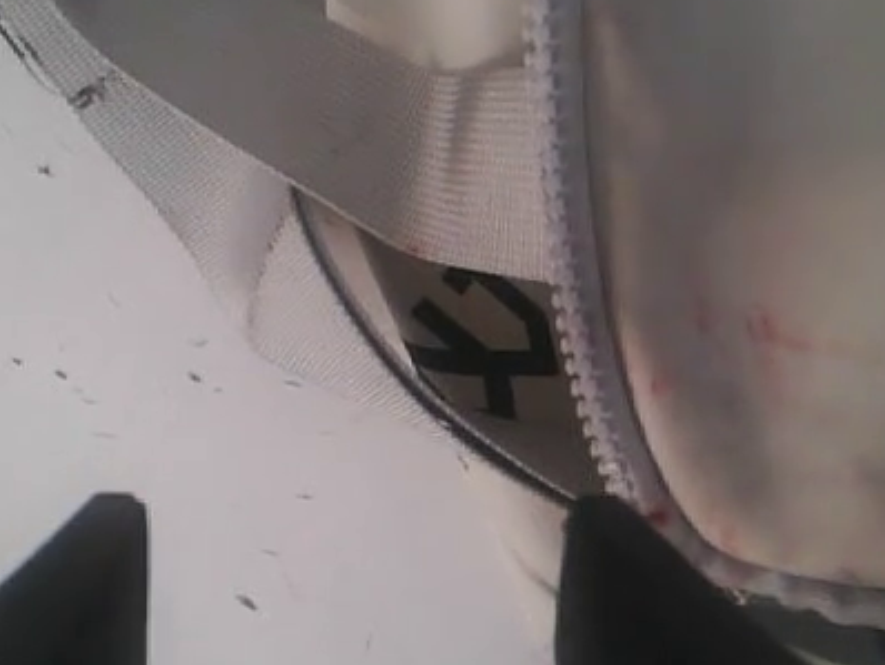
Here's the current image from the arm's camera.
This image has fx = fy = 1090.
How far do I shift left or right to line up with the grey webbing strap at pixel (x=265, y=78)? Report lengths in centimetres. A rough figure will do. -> 2 cm left
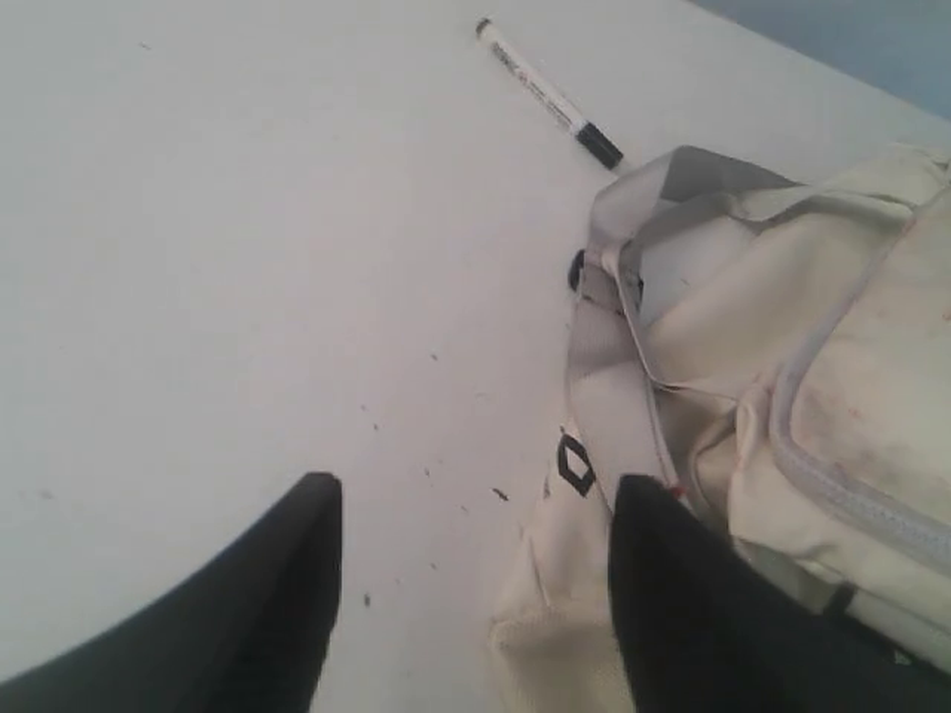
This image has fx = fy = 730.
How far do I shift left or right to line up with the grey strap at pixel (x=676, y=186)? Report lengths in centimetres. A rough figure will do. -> 13 cm right
